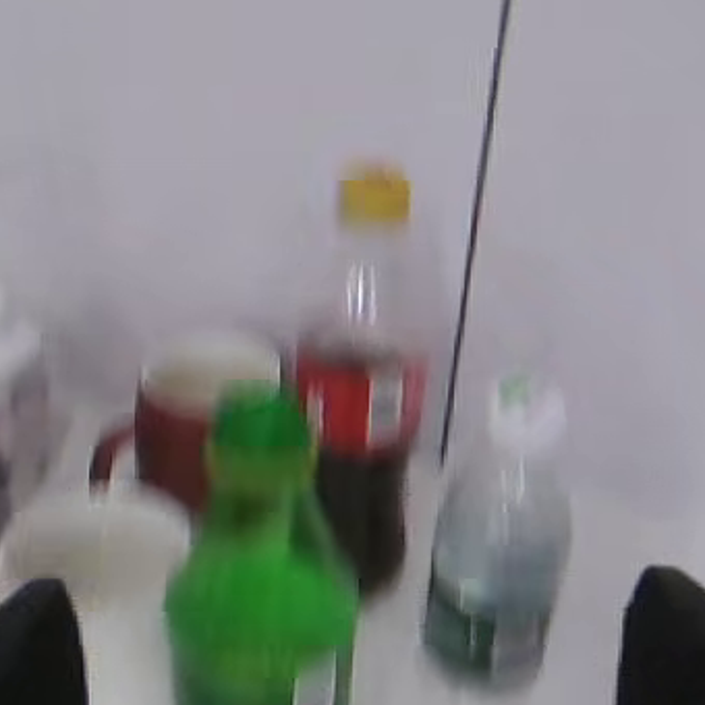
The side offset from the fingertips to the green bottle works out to 29 mm to the left.
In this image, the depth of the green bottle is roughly 334 mm.
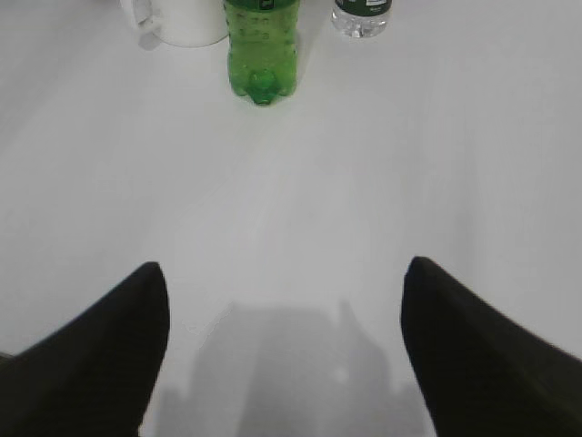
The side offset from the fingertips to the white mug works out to 86 mm to the left.
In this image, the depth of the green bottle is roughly 325 mm.
